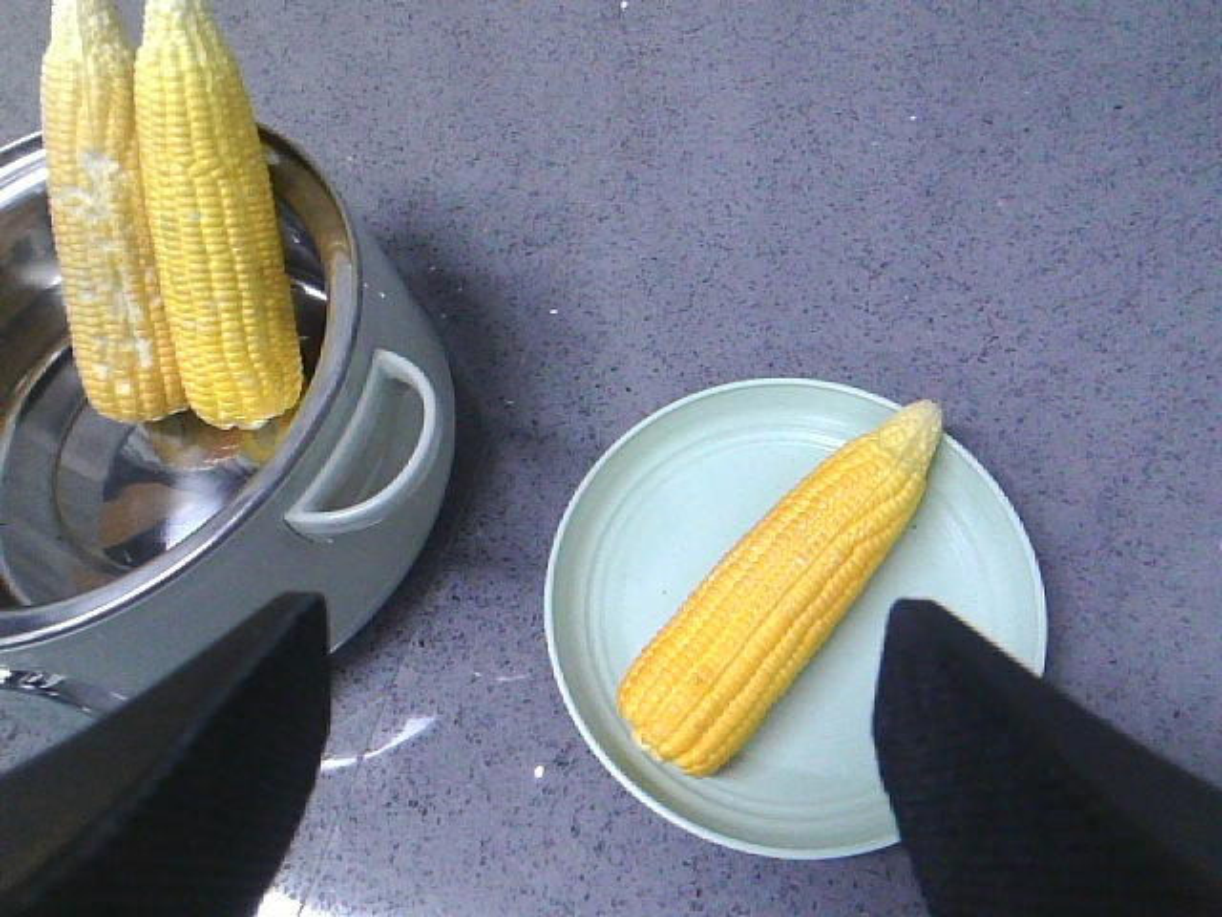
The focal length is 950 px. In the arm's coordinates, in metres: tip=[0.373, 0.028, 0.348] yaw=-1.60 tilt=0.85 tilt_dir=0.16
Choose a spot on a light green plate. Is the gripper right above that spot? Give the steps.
Light green plate: at (690, 478)
Where the gripper would land: (734, 821)
Gap right in the image ≈ -0.014 m
Gap up in the image ≈ 0.143 m
Image right, in the arm's axes = (cos(yaw), sin(yaw)) = (cos(-1.60), sin(-1.60)) = (-0.029, -1.000)
Image up, in the arm's axes = (-sin(yaw), cos(yaw)) = (1.000, -0.029)
Move = gap right · image right + gap up · image up = -0.014 · (-0.029, -1.000) + 0.143 · (1.000, -0.029) = (0.143, 0.010) m
New position = tip + move = (0.373, 0.028) + (0.143, 0.010) = (0.516, 0.038) m
Distance to move = √(0.143² + 0.010²) = 0.143 m
Lined up (within 0.02 m)? 0.143 ≥ 0.02, so no
